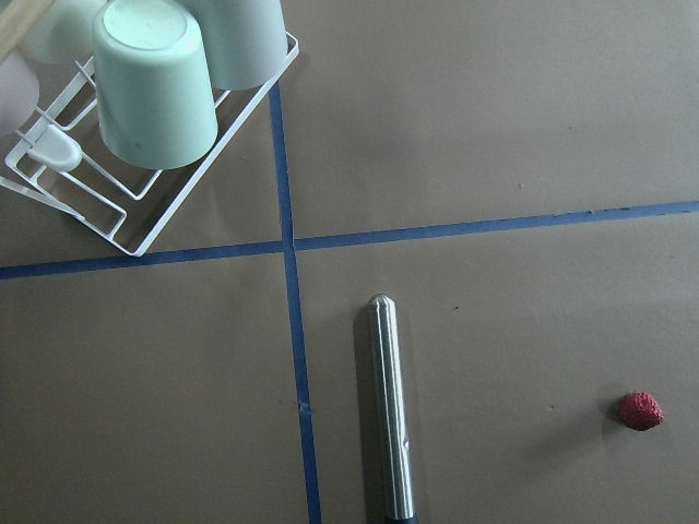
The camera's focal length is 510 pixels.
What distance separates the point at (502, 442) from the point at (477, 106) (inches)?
Around 11.4 in, point to point.
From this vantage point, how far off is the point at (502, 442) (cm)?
Its depth is about 41.9 cm.
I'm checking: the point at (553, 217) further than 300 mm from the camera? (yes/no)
Yes.
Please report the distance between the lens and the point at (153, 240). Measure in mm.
It's roughly 418 mm from the lens.
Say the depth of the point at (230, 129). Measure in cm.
Its depth is about 42.6 cm.
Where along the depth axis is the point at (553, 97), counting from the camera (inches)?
The depth is 17.8 in.
